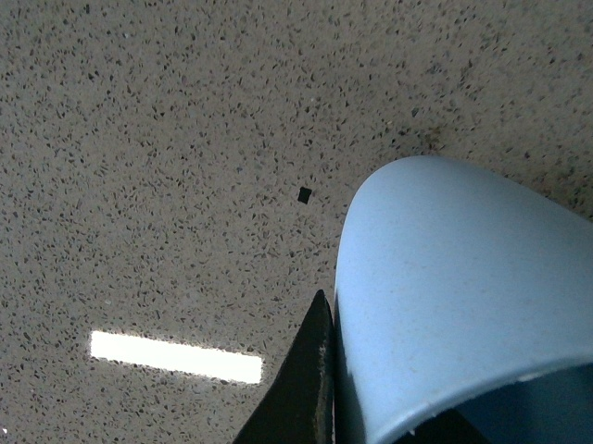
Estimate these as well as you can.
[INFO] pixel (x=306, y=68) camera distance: 17.1 centimetres
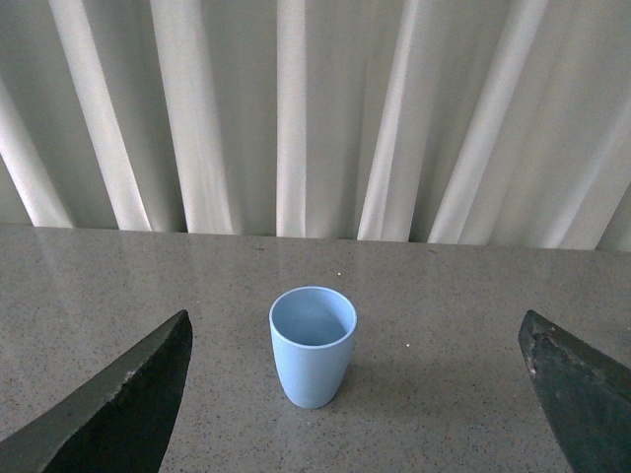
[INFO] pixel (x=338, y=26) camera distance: 48.3 centimetres
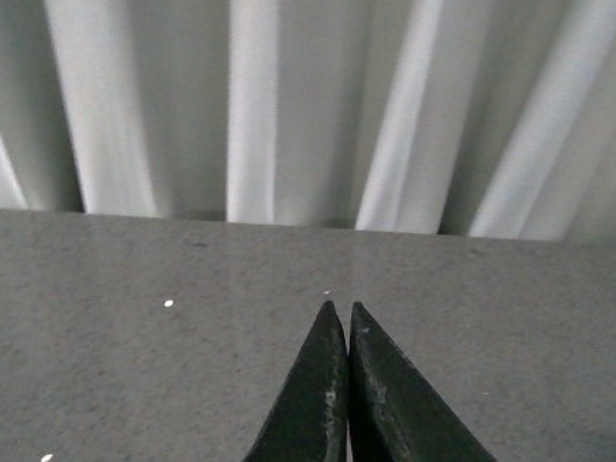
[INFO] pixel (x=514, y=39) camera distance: 50.0 centimetres
